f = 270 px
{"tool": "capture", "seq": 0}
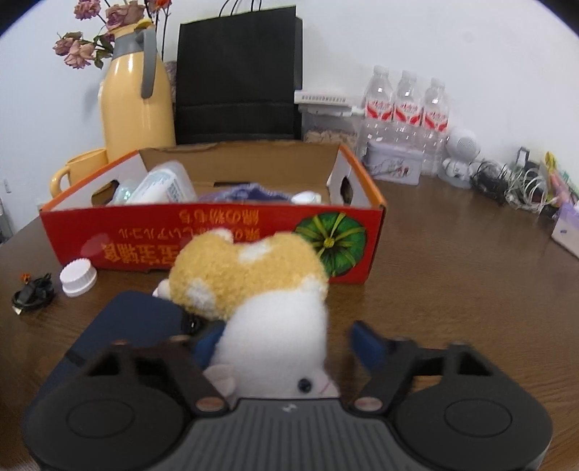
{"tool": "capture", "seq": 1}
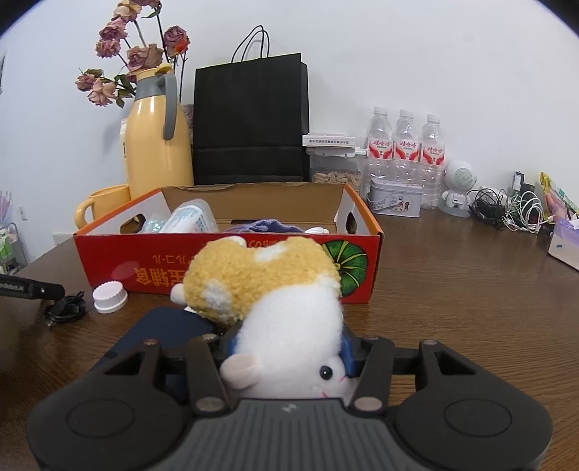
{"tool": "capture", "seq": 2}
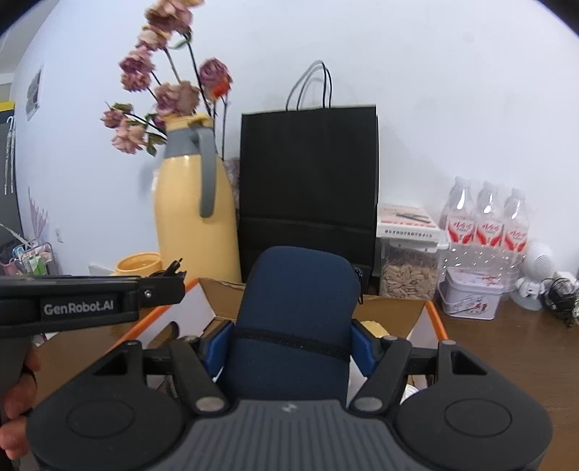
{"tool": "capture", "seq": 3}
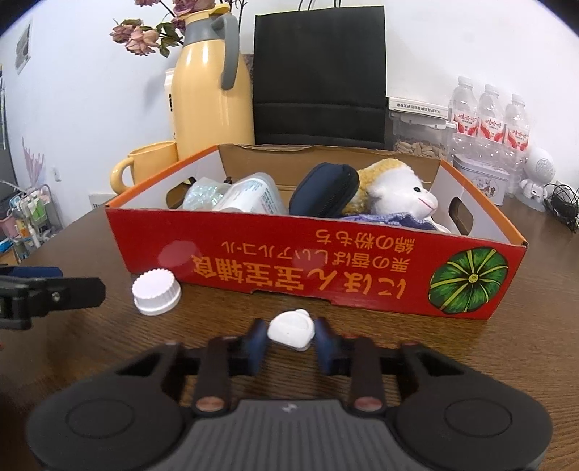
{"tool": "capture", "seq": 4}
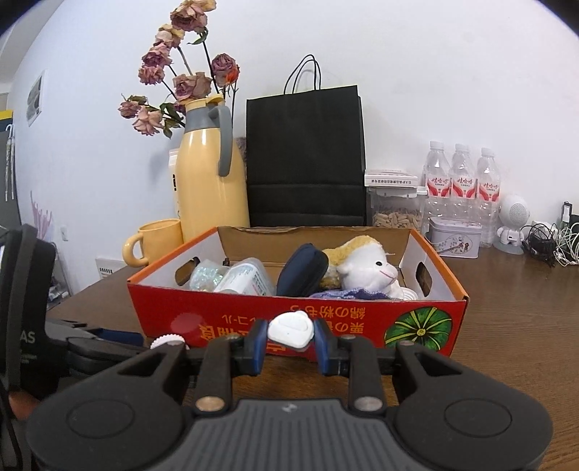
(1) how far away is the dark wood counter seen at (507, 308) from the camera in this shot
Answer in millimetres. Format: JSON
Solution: {"answer_mm": 276}
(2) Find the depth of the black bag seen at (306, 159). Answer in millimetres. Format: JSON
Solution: {"answer_mm": 525}
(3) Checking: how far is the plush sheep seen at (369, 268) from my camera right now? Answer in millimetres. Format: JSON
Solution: {"answer_mm": 269}
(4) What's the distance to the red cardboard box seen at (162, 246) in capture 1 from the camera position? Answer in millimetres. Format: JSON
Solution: {"answer_mm": 230}
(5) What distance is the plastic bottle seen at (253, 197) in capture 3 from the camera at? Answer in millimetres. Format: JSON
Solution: {"answer_mm": 193}
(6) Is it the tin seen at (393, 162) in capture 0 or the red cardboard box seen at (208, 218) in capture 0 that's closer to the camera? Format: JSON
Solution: {"answer": "red cardboard box"}
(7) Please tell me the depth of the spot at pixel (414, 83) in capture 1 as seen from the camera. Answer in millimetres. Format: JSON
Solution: {"answer_mm": 488}
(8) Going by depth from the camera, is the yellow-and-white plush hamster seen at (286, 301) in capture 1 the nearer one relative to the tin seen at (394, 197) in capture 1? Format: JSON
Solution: {"answer": true}
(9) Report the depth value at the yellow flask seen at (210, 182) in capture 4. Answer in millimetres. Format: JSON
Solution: {"answer_mm": 450}
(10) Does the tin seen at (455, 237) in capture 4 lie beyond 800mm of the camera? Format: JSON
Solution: {"answer": false}
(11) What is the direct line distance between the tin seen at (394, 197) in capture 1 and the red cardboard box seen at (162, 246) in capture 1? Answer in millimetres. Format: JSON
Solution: {"answer_mm": 435}
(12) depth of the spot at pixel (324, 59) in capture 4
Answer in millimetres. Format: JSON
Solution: {"answer_mm": 518}
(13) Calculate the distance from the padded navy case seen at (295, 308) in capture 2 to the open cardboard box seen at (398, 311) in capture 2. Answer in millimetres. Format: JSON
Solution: {"answer_mm": 247}
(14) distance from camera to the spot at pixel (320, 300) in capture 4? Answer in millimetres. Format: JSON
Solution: {"answer_mm": 205}
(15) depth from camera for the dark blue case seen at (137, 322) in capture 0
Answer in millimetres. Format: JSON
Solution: {"answer_mm": 141}
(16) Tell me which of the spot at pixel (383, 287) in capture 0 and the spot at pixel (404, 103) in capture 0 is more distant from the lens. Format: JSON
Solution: {"answer": "spot at pixel (404, 103) in capture 0"}
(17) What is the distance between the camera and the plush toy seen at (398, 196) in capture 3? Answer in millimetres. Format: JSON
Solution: {"answer_mm": 205}
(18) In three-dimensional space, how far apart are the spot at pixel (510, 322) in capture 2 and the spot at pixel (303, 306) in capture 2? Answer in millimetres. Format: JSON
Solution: {"answer_mm": 464}
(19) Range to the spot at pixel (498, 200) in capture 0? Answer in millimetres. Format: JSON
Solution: {"answer_mm": 455}
